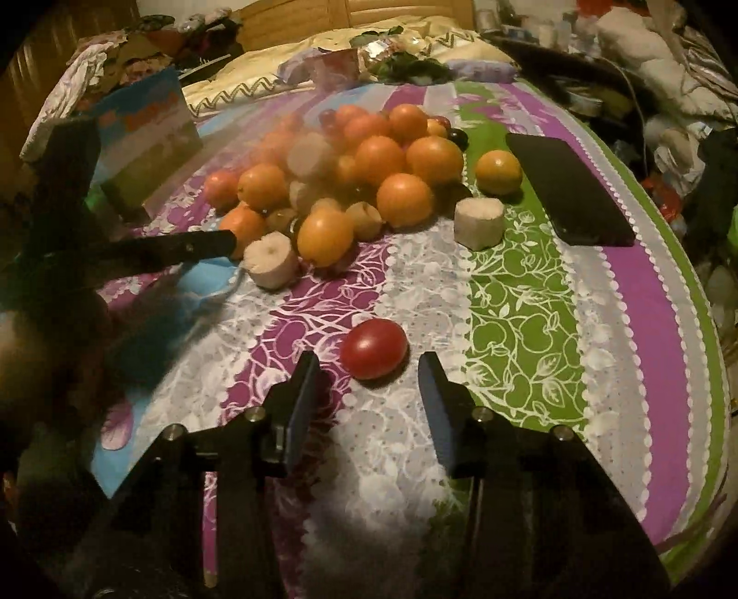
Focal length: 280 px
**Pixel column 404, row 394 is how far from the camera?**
Approx. 12.0cm

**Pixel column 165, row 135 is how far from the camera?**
Approx. 27.8cm

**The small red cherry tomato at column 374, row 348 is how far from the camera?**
Approx. 11.4cm

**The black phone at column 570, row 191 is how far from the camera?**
Approx. 17.4cm

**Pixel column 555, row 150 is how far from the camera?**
Approx. 21.1cm

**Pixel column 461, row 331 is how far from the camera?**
Approx. 13.5cm

